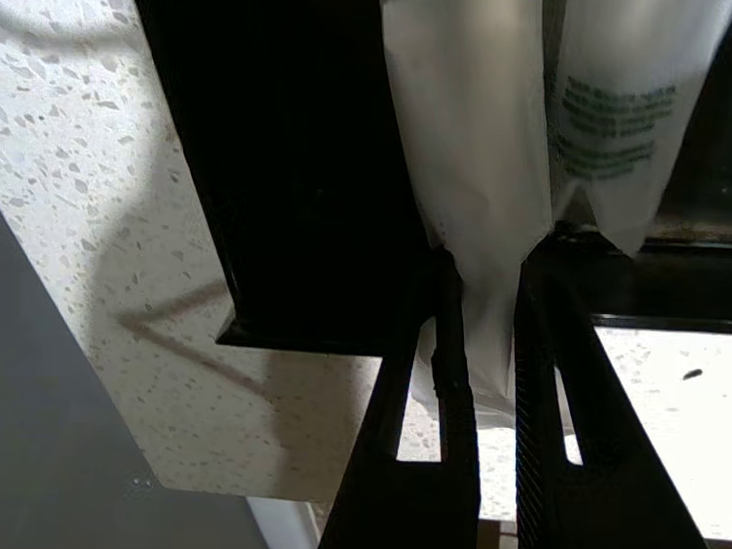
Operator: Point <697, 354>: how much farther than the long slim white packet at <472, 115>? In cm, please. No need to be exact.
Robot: It's 9 centimetres deeper.
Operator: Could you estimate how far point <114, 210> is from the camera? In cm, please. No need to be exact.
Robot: Maybe 22 centimetres.
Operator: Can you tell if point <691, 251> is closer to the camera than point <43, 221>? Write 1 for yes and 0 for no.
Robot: 1
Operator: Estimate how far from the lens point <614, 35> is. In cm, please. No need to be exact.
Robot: The camera is 11 centimetres from point <614, 35>.
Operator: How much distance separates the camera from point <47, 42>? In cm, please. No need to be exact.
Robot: Depth: 18 centimetres.
